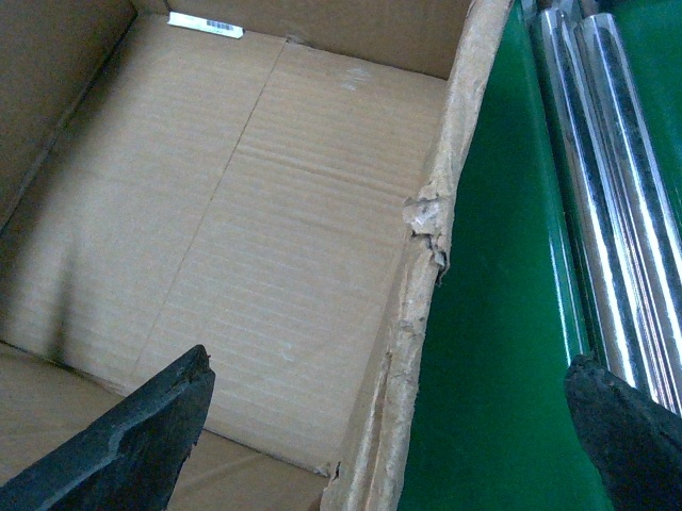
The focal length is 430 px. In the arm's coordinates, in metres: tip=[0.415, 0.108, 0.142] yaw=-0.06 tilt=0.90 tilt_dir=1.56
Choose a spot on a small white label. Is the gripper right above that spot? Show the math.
Small white label: at (205, 27)
Where the gripper would land: (384, 360)
Error right in the image ≈ -0.144 m
Error up in the image ≈ 0.303 m
Image right, in the arm's axes = (cos(yaw), sin(yaw)) = (cos(-0.06), sin(-0.06)) = (0.998, -0.060)
Image up, in the arm's axes = (-sin(yaw), cos(yaw)) = (0.060, 0.998)
Move = error right × image right + error up × image up = -0.144 × (0.998, -0.060) + 0.303 × (0.060, 0.998) = (-0.126, 0.311) m
New position = tip + move = (0.415, 0.108) + (-0.126, 0.311) = (0.289, 0.419) m
Length of the move = √((-0.126)² + 0.311²) = 0.336 m
Lined up (within 0.02 m)? 0.336 ≥ 0.02, so no
